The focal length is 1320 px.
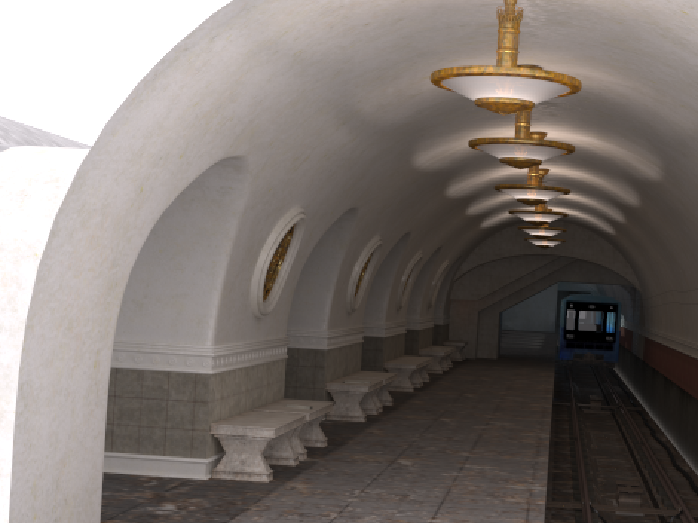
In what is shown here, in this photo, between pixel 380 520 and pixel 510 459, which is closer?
pixel 380 520

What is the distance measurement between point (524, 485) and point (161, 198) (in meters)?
5.19

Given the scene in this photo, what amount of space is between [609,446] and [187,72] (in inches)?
801

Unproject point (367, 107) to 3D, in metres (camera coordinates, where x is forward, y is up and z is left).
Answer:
(12.49, 1.45, -0.18)

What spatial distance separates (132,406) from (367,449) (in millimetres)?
3623

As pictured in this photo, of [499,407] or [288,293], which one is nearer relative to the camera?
[288,293]

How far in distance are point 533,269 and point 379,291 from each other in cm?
1376

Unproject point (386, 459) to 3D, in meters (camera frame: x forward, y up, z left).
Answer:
(14.26, -2.15, -0.41)

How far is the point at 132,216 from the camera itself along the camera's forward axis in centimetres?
923

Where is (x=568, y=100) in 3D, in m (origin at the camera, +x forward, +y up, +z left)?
(14.07, 1.73, -2.35)

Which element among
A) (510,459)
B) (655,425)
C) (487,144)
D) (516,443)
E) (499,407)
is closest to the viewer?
(487,144)

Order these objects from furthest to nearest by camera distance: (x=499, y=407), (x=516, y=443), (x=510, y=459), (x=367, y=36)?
(x=499, y=407)
(x=516, y=443)
(x=510, y=459)
(x=367, y=36)

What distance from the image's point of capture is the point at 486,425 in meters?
18.6

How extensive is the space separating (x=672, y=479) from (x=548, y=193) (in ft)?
23.0

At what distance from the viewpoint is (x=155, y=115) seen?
8.50 metres

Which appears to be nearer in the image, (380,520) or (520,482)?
(380,520)

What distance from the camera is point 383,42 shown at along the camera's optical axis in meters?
10.4

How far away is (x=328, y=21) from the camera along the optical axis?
30.2 feet

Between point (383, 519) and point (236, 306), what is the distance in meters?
3.21

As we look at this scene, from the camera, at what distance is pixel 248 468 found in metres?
12.3

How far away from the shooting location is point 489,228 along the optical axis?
33.3 m

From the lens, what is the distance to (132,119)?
8.24 meters

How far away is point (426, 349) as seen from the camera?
100 ft
